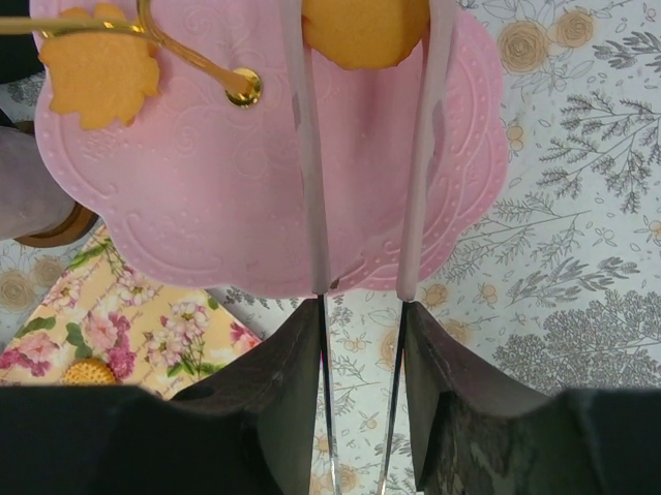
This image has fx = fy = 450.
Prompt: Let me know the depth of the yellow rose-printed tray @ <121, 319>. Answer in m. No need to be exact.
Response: 0.41 metres.

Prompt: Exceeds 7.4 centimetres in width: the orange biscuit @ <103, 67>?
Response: No.

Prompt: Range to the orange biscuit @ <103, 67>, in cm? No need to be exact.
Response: 16 centimetres.

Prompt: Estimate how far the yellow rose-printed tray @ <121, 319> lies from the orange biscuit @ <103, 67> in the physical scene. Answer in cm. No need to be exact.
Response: 31 centimetres.

